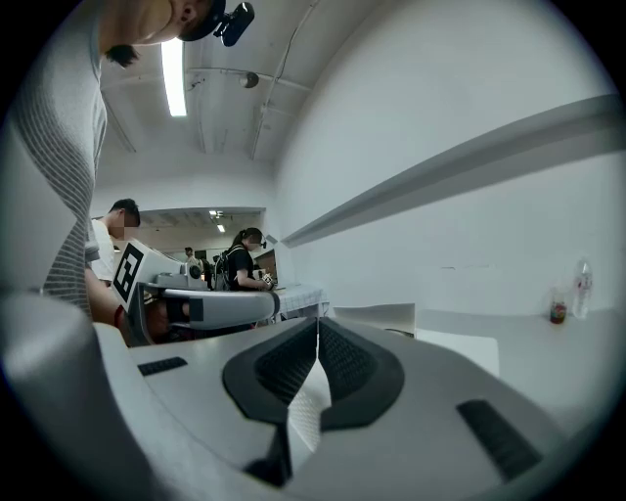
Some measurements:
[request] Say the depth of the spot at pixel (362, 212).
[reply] Roughly 42.4 inches
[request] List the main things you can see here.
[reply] Gripper, people, white wall, ceiling light, clear bottle, black-and-white square marker
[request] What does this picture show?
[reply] It shows a fisheye view over a grey gripper with dark textured fingers, with people on the left and a plain white wall on the right.
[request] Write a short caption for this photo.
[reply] A gripper camera's view of a white room where several people are standing.
